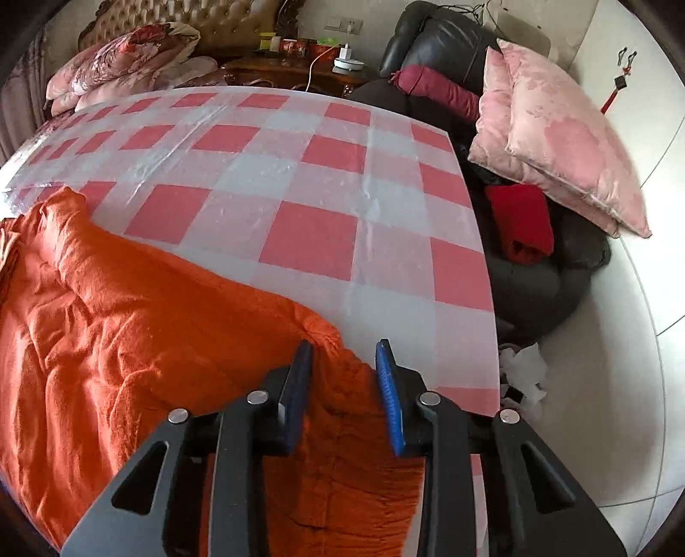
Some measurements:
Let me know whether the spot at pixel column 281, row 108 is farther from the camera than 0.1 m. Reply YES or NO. YES
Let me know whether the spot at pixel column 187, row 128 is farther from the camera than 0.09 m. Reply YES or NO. YES
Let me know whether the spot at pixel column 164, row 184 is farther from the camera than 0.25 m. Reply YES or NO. NO
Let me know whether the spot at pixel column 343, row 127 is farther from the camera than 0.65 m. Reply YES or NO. NO
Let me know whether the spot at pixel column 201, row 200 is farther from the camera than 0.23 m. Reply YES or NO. NO
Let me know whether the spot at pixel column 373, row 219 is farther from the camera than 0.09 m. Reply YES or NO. YES
